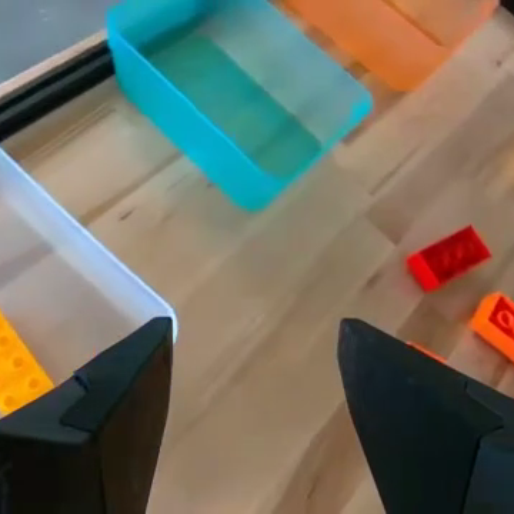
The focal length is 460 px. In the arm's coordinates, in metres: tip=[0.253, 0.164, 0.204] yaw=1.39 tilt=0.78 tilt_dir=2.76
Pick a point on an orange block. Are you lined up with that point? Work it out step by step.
Orange block: pixel (501, 323)
Where the gripper would land if lowered vertically: (172, 419)
Gap right in the image ≈ 0.256 m
Gap up in the image ≈ 0.074 m
Image right, in the arm's axes = (cos(yaw), sin(yaw)) = (cos(1.39), sin(1.39)) = (0.180, 0.984)
Image up, in the arm's axes = (-sin(yaw), cos(yaw)) = (-0.984, 0.180)
Move = gap right × image right + gap up × image up = 0.256 × (0.180, 0.984) + 0.074 × (-0.984, 0.180) = (-0.027, 0.265) m
Target = tip + move = (0.253, 0.164) + (-0.027, 0.265) = (0.226, 0.429) m
Length of the move = √((-0.027)² + 0.265²) = 0.266 m
Lined up (within 0.02 m)? 0.266 ≥ 0.02, so no
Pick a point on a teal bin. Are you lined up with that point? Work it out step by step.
Teal bin: pixel (244, 93)
Where the gripper would land if lowered vertically: (172, 419)
Gap right in the image ≈ 0.053 m
Gap up in the image ≈ 0.283 m
Image right, in the arm's axes = (cos(yaw), sin(yaw)) = (cos(1.39), sin(1.39)) = (0.180, 0.984)
Image up, in the arm's axes = (-sin(yaw), cos(yaw)) = (-0.984, 0.180)
Move = gap right × image right + gap up × image up = 0.053 × (0.180, 0.984) + 0.283 × (-0.984, 0.180) = (-0.269, 0.103) m
Target = tip + move = (0.253, 0.164) + (-0.269, 0.103) = (-0.016, 0.267) m
Length of the move = √((-0.269)² + 0.103²) = 0.288 m
Lined up (within 0.02 m)? 0.288 ≥ 0.02, so no
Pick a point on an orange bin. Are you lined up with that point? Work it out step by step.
Orange bin: pixel (400, 36)
Where the gripper would land if lowered vertically: (172, 419)
Gap right in the image ≈ 0.188 m
Gap up in the image ≈ 0.330 m
Image right, in the arm's axes = (cos(yaw), sin(yaw)) = (cos(1.39), sin(1.39)) = (0.180, 0.984)
Image up, in the arm's axes = (-sin(yaw), cos(yaw)) = (-0.984, 0.180)
Move = gap right × image right + gap up × image up = 0.188 × (0.180, 0.984) + 0.330 × (-0.984, 0.180) = (-0.291, 0.244) m
Target = tip + move = (0.253, 0.164) + (-0.291, 0.244) = (-0.038, 0.408) m
Length of the move = √((-0.291)² + 0.244²) = 0.380 m
Lined up (within 0.02 m)? 0.380 ≥ 0.02, so no
